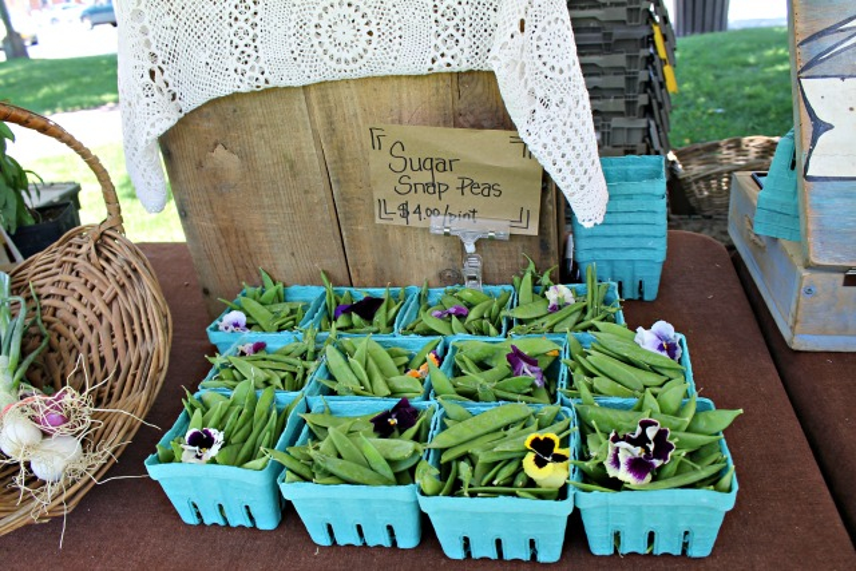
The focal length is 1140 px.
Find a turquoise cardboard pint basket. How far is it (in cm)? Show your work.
Location: (656, 515)
Edges: (583, 526), (734, 500)
Size in pixels = √((734 - 583)² + (526 - 500)²) = 153 px
Actual size ≈ 10.6 cm
Depth = focal length × actual size / size in pixels = 1140 × 10.6 / 153 = 79.0 cm
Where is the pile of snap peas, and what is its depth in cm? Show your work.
Location: (684, 435)
Edges: (582, 439), (720, 448)
Size in pixels = √((720 - 582)² + (448 - 439)²) = 138 px
Actual size ≈ 9.9 cm
Depth = focal length × actual size / size in pixels = 1140 × 9.9 / 138 = 81.8 cm
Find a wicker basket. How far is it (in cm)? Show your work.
Location: (718, 169)
Edges: (680, 190), (777, 137)
Size in pixels = √((777 - 680)² + (190 - 137)²) = 111 px
Actual size ≈ 16.2 cm
Depth = focal length × actual size / size in pixels = 1140 × 16.2 / 111 = 166.4 cm
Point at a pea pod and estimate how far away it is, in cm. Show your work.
Location: (480, 424)
Edges: (428, 445), (527, 407)
Size in pixels = √((527 - 428)² + (445 - 407)²) = 106 px
Actual size ≈ 7.8 cm
Depth = focal length × actual size / size in pixels = 1140 × 7.8 / 106 = 83.9 cm
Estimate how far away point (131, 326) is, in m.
0.950
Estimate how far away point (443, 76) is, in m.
0.952
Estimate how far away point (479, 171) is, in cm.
98.8
